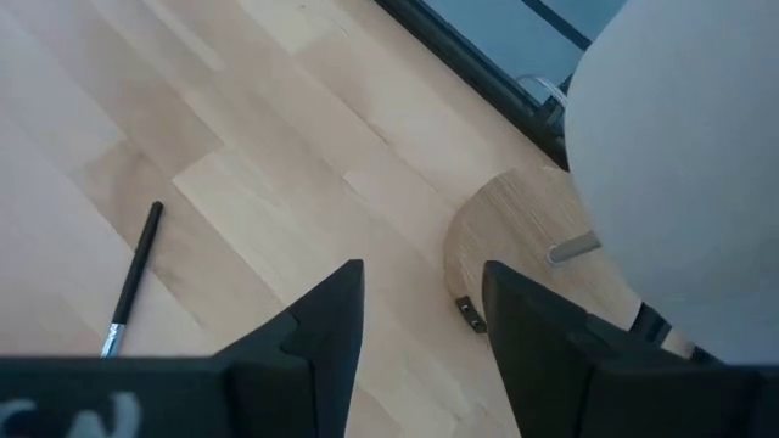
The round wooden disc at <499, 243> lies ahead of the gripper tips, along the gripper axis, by one hundred fifty-two millimetres.
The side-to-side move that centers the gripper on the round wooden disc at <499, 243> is sixty-three millimetres to the right.
